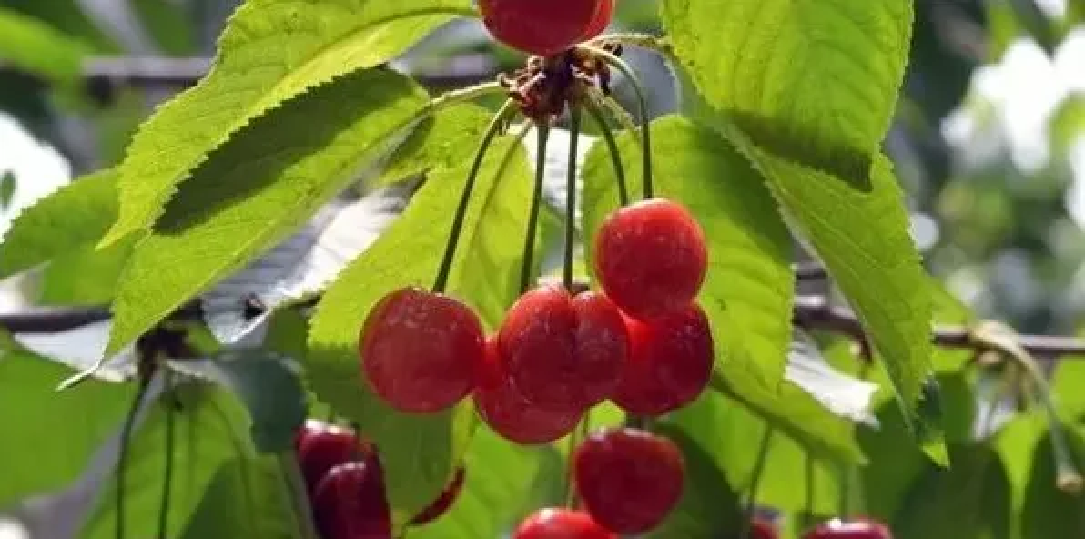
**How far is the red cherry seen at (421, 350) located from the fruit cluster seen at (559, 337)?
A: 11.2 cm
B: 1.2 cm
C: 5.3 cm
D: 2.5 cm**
D

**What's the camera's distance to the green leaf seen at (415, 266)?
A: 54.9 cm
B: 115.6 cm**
A

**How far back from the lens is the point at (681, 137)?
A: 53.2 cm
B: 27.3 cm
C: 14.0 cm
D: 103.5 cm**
A

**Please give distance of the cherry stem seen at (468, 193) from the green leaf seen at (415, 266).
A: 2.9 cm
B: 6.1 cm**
A

